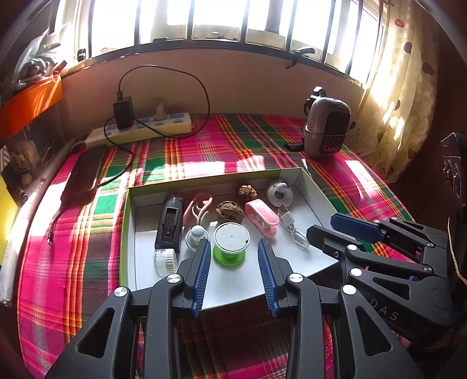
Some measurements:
which one closer to camera, the round white gadget or the green spool?

green spool

Determine the length of the pink clip. In centimetres, please.

4.9

Would you say the power strip or the pink clip is farther from the camera?

power strip

What is the distance between the camera and the dark phone, in centimetres?

23.2

So how far is the pink clip at (261, 217) from the black cylinder at (169, 224), in centimetres?

9.9

How distant is the dark phone at (84, 174) from the power strip at (140, 129), in centimetres?

15.5

If you measured straight from the grey heater at (326, 128) to the round white gadget at (279, 192) with a ruler, what would you get, in centimetres?

18.8

